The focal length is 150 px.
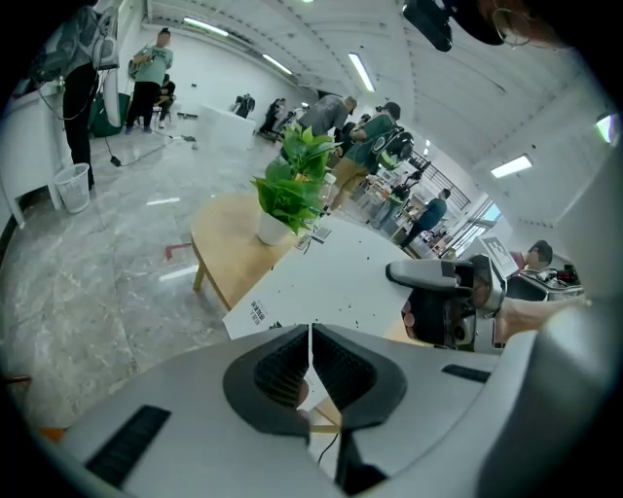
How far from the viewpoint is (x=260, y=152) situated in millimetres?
2927

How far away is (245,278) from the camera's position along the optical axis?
0.303 meters

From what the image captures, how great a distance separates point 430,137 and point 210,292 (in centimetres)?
514.1

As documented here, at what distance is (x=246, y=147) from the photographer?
2.495 meters

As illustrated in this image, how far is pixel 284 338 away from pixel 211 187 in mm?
1635

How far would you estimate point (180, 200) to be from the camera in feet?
2.929

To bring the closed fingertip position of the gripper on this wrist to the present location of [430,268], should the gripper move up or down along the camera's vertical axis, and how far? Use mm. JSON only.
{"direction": "up", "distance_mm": 36}

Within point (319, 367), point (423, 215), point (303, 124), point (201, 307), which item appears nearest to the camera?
point (319, 367)

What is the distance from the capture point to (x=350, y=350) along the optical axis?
0.069m

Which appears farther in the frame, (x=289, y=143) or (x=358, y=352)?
(x=289, y=143)

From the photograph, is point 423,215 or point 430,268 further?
point 423,215

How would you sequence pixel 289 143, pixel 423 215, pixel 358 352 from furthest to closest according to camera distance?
pixel 423 215 > pixel 289 143 > pixel 358 352

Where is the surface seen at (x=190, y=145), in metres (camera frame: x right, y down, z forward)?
(-1.897, -1.683, 1.610)

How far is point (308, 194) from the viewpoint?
12.46 inches

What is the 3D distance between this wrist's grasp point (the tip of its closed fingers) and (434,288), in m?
0.125

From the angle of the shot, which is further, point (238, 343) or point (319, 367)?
point (319, 367)

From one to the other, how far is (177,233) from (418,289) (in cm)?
112.1

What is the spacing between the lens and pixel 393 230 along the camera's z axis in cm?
332.8

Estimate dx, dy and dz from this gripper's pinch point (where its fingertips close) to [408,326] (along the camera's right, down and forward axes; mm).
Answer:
(112, 39, 44)

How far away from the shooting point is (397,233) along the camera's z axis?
3.259 meters

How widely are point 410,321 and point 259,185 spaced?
0.357m

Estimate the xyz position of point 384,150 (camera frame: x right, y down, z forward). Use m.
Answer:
(0.635, -0.906, 1.074)

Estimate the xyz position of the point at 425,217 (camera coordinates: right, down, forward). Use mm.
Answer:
(2284, -712, 2495)

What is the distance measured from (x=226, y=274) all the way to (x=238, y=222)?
0.613 ft

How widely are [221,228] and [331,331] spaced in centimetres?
38.5

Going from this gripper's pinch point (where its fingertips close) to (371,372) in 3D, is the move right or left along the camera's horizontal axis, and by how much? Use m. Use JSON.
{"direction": "right", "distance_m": 0.019}

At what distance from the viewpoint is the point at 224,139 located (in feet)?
6.701
